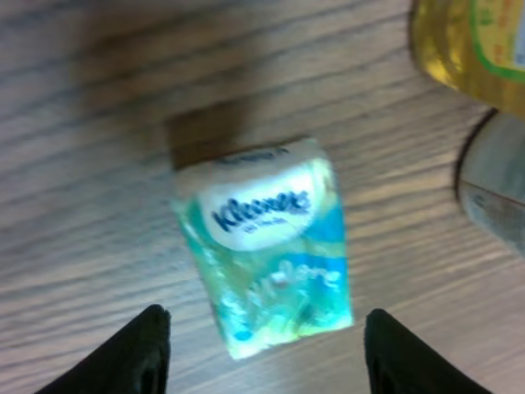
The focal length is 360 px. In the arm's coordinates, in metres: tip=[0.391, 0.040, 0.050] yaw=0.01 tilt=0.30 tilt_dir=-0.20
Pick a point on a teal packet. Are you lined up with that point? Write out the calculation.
Teal packet: pixel (258, 206)
Going straight down, the gripper lands at: (254, 268)
Gap right in the picture ≈ 0.002 m
Gap up in the picture ≈ 0.022 m
Picture right, in the arm's axes = (cos(yaw), sin(yaw)) = (cos(0.01), sin(0.01)) = (1.000, 0.010)
Picture up, in the arm's axes = (-sin(yaw), cos(yaw)) = (-0.010, 1.000)
Move = gap right * picture right + gap up * picture up = 0.002 * (1.000, 0.010) + 0.022 * (-0.010, 1.000) = (0.002, 0.022) m
New position = tip + move = (0.391, 0.040) + (0.002, 0.022) = (0.393, 0.062) m
Distance to move = sqrt(0.002^2 + 0.022^2) = 0.022 m
Lined up (within 0.02 m)? 0.022 >= 0.02, so no
